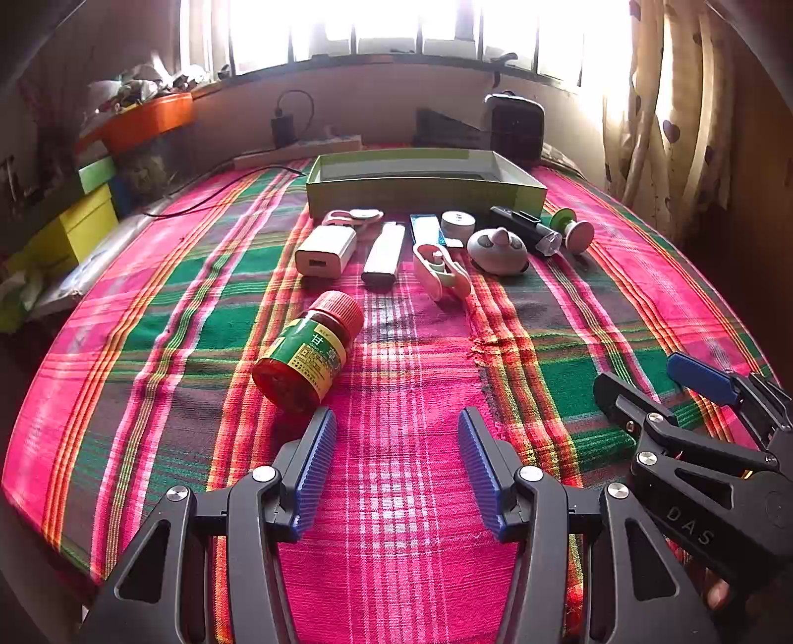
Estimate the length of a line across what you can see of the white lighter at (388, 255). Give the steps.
Actual size ≈ 2.1 cm
Edge pixels: (369, 252), (399, 258)
Size in the image = √((399 − 369)² + (258 − 252)²) = 31 px
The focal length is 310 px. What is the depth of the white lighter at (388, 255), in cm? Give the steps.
Depth = focal length × actual size / size in the image = 310 × 2.1 / 31 = 21.0 cm
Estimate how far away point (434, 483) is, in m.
0.108
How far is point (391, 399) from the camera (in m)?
0.136
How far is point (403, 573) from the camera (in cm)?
8.3
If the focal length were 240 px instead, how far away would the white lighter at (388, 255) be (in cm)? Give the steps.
Depth = focal length × actual size / size in the image = 240 × 2.1 / 31 = 16.3 cm
